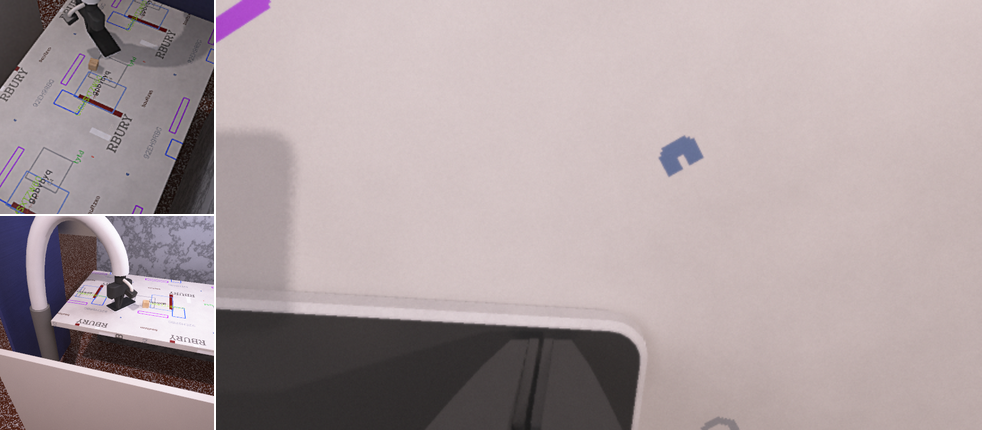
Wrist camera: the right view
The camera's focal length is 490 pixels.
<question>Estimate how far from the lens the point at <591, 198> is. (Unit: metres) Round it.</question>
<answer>~0.11m.</answer>
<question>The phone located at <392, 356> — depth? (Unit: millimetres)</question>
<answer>~114mm.</answer>
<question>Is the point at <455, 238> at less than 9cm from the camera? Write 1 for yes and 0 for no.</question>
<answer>0</answer>
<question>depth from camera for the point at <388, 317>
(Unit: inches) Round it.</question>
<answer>~4in.</answer>
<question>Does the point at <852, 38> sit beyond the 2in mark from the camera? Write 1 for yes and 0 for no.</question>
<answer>1</answer>
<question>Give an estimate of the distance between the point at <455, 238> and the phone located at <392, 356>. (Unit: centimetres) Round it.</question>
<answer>~3cm.</answer>
